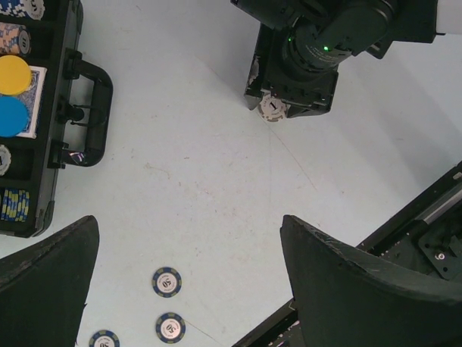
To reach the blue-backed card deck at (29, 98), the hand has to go left.
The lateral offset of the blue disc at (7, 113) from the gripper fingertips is 22.3 cm to the left.
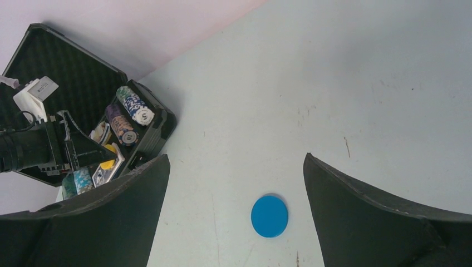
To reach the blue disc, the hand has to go right.
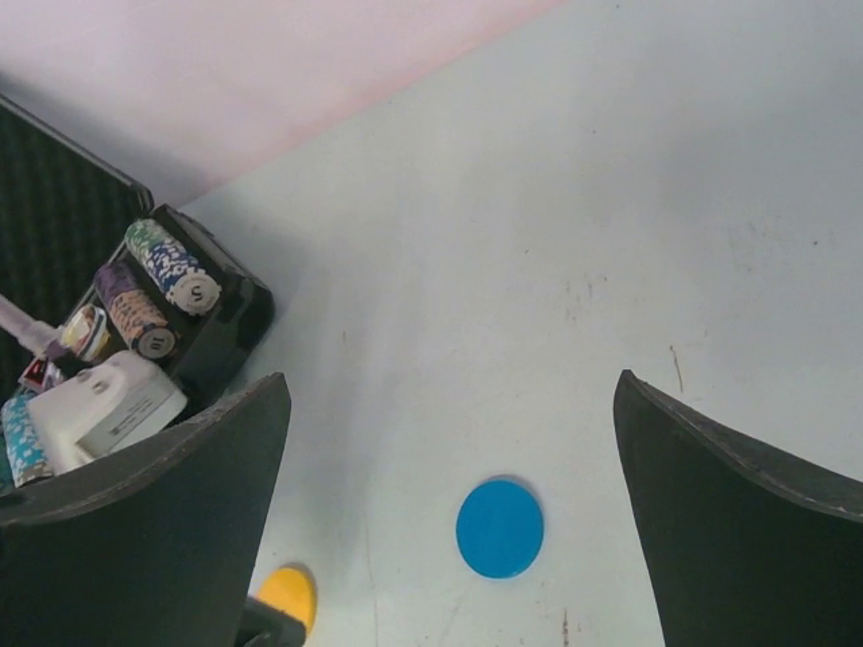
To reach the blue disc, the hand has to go right.
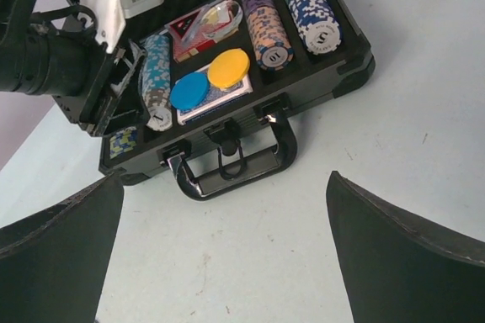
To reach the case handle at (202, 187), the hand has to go left.
